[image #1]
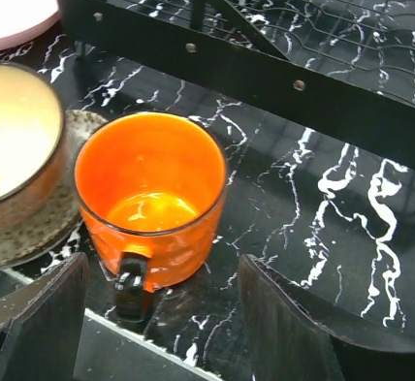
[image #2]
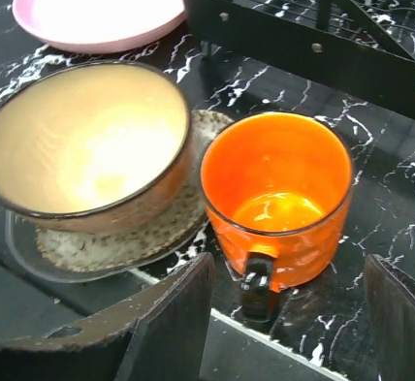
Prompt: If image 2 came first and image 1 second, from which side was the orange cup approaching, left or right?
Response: right

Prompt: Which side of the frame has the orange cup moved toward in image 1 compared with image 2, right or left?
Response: left

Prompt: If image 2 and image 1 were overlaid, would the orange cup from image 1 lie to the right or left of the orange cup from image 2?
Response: left

